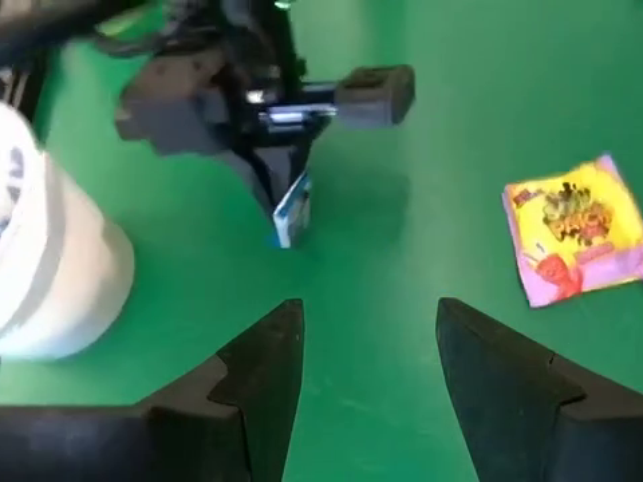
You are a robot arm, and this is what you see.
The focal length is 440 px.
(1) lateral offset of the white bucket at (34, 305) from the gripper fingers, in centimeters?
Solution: Left 16.7 cm.
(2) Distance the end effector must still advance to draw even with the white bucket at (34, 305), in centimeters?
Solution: 10.2 cm.
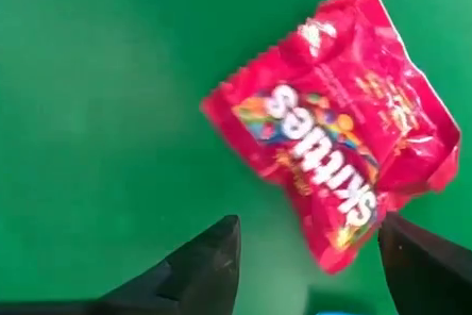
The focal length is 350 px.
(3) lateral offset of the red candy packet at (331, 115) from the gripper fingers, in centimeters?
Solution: Right 0.6 cm.
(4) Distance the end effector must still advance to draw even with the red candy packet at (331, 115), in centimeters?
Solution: 1.8 cm.
